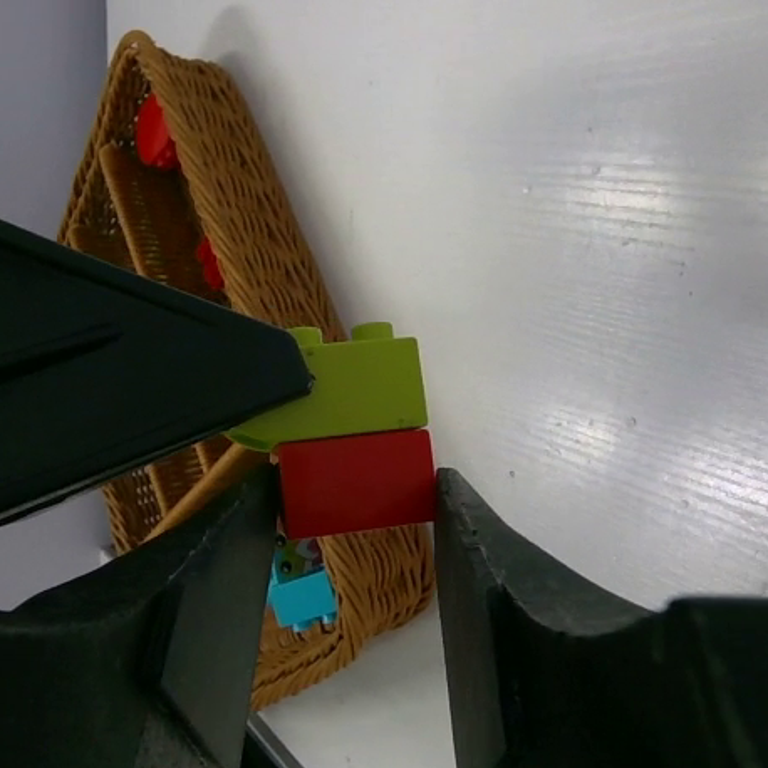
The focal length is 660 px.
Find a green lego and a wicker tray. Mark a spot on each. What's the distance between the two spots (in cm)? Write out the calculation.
Green lego: pixel (368, 376), depth ≈ 13.6 cm
Wicker tray: pixel (140, 218), depth ≈ 44.6 cm
Difference across the image ≈ 19.9 cm
Depth difference = 44.6 - 13.6 = 31.0 cm
Straight-line distance = √(difference across the image² + depth difference²) = √(19.9² + 31.0²) = 36.8 cm
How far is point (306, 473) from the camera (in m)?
0.135
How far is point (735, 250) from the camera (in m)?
0.210
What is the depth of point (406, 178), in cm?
31.8
